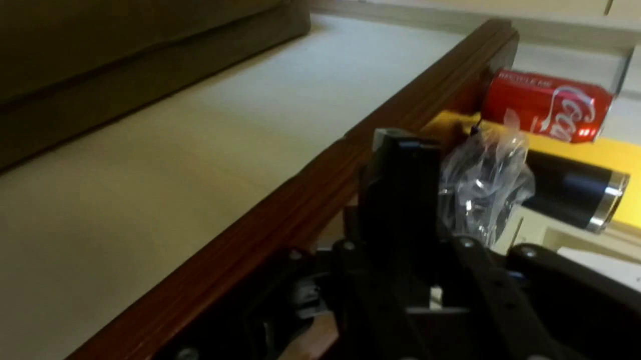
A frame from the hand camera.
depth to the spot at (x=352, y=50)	683 mm
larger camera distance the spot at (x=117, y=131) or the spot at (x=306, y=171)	the spot at (x=117, y=131)
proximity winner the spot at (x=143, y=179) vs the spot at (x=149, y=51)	the spot at (x=143, y=179)
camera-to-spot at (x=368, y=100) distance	529 mm
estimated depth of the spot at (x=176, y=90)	561 mm
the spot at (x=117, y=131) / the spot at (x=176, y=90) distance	113 mm
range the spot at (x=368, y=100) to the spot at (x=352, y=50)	200 mm
